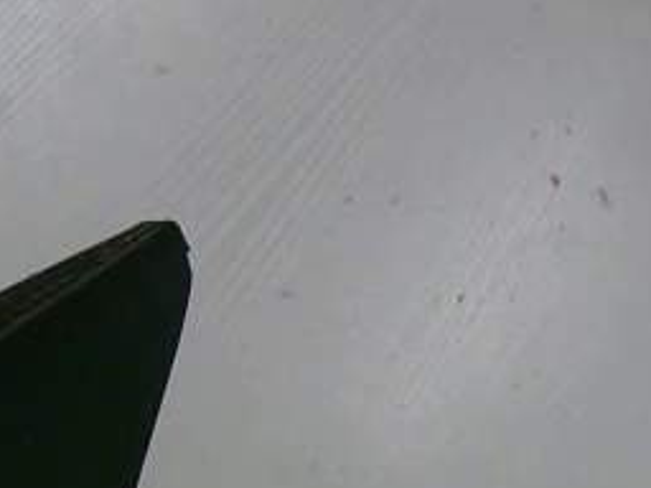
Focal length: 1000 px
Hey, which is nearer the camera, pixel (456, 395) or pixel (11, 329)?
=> I'd say pixel (11, 329).
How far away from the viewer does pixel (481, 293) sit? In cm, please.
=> Roughly 41.1 cm.
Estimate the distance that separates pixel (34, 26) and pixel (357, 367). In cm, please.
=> Roughly 16.7 cm in a straight line.
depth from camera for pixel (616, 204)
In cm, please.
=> The depth is 44.0 cm.
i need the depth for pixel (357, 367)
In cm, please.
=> It's 38.9 cm away.
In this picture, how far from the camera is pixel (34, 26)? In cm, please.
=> I'd say 35.5 cm.
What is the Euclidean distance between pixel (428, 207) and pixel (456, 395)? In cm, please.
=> Best guess: 7.6 cm.
